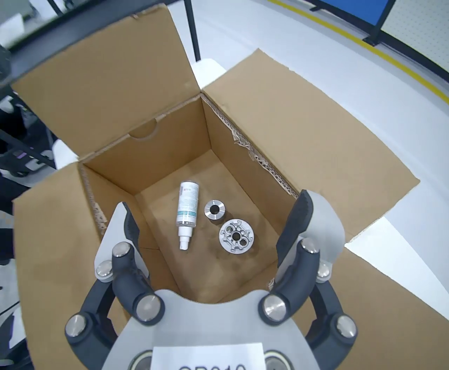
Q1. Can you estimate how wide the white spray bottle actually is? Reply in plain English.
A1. Probably around 3.7 centimeters.

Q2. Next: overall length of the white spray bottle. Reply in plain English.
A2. My estimate is 12.9 centimeters.

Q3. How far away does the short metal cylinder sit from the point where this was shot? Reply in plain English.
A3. Its depth is about 31.8 centimeters.

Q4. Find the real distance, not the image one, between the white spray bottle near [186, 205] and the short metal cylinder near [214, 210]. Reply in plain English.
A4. 5.4 centimeters or so.

